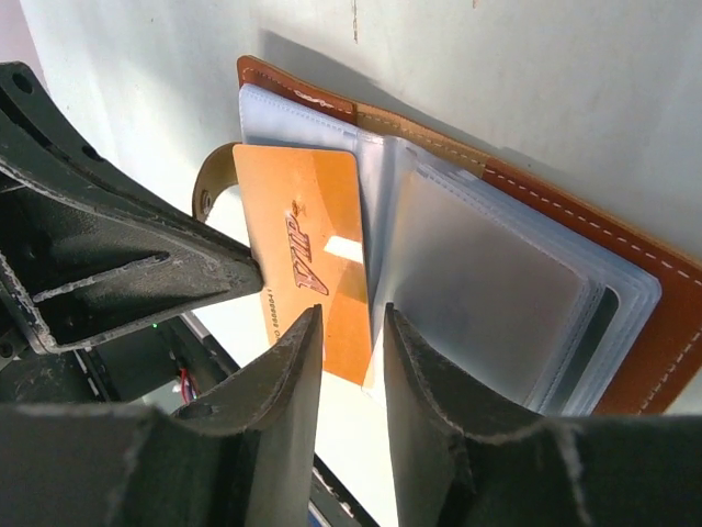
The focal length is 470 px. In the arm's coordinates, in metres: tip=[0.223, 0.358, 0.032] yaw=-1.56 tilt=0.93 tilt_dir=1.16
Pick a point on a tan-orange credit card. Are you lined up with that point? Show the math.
Tan-orange credit card: pixel (299, 186)
Going straight down, the gripper lands at: (370, 307)
Offset right in the image ≈ -0.032 m
Offset up in the image ≈ 0.033 m
Image right, in the arm's axes = (cos(yaw), sin(yaw)) = (cos(-1.56), sin(-1.56)) = (0.011, -1.000)
Image up, in the arm's axes = (-sin(yaw), cos(yaw)) = (1.000, 0.011)
Move = offset right × image right + offset up × image up = -0.032 × (0.011, -1.000) + 0.033 × (1.000, 0.011) = (0.033, 0.032) m
Target = tip + move = (0.223, 0.358) + (0.033, 0.032) = (0.256, 0.390) m
Distance to move = √(0.033² + 0.032²) = 0.046 m
Lined up (within 0.02 m)? 0.046 ≥ 0.02, so no
